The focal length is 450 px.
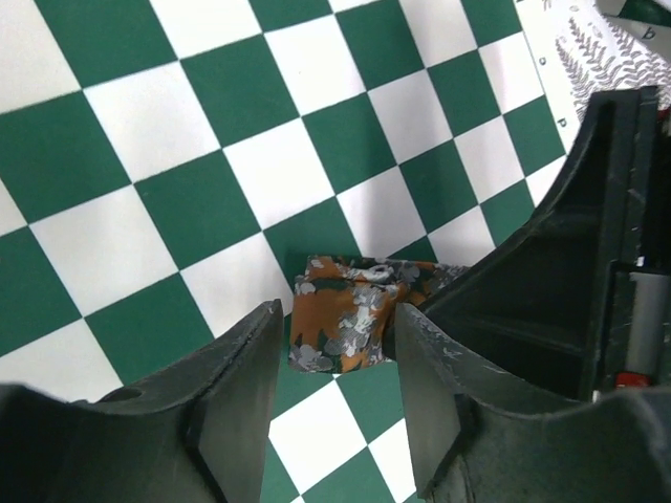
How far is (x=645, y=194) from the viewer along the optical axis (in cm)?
12.0

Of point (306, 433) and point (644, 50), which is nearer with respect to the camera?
point (306, 433)

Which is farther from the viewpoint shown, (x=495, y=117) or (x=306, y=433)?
(x=495, y=117)

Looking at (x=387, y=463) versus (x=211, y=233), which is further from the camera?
(x=387, y=463)

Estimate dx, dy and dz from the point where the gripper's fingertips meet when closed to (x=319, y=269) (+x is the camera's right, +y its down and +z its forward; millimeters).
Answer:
(-6, -13, 23)

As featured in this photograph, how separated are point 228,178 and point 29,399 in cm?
15.7

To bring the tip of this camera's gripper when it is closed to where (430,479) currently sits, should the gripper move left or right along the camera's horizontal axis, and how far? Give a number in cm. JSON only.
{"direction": "right", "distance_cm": 1.7}

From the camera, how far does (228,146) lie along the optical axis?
18.4cm

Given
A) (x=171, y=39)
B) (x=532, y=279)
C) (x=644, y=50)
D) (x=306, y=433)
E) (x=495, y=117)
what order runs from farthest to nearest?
(x=644, y=50), (x=495, y=117), (x=306, y=433), (x=171, y=39), (x=532, y=279)

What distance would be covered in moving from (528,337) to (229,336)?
0.097 meters

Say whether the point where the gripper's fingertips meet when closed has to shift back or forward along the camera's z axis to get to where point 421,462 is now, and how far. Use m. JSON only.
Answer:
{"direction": "back", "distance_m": 0.059}

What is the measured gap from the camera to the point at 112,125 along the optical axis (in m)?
0.167

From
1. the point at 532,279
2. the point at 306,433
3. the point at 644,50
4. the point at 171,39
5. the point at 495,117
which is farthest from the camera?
the point at 644,50

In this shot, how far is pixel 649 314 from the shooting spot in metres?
0.122

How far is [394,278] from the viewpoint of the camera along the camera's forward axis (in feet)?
0.619

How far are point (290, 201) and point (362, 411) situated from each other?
0.333ft

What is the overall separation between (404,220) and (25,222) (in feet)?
0.503

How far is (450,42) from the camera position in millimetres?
230

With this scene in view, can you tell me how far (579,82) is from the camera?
27.0cm

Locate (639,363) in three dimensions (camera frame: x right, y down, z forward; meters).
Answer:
(0.086, 0.031, 0.124)

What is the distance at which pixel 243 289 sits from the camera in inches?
7.34

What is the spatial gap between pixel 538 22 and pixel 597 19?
0.053m

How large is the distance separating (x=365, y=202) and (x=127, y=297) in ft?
0.354

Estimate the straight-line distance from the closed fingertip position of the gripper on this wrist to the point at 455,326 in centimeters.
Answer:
4.8

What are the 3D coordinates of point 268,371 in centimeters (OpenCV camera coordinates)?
(-1.7, 3.1, 11.7)

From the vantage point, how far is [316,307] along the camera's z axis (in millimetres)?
170

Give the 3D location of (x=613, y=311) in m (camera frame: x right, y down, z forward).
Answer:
(0.078, 0.017, 0.125)
